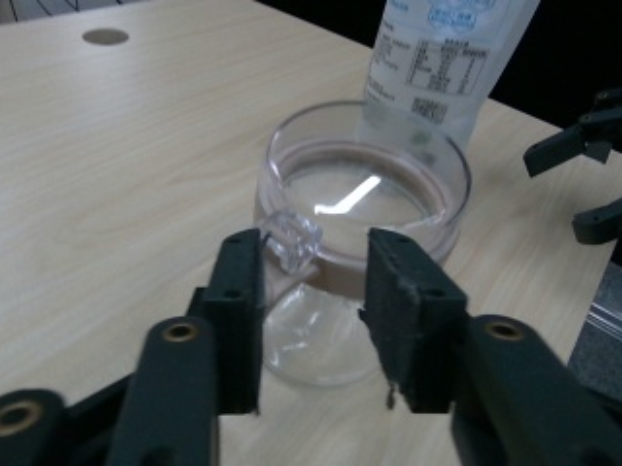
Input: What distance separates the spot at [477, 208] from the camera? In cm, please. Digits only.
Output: 33.2
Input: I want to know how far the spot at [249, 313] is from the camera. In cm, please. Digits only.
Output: 7.5
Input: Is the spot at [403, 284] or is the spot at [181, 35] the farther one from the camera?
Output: spot at [181, 35]
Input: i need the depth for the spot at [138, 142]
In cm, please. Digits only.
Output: 32.4
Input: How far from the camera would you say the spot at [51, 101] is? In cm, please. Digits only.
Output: 34.6
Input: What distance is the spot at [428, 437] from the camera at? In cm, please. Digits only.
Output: 19.7
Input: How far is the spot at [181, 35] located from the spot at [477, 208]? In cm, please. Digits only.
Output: 38.7
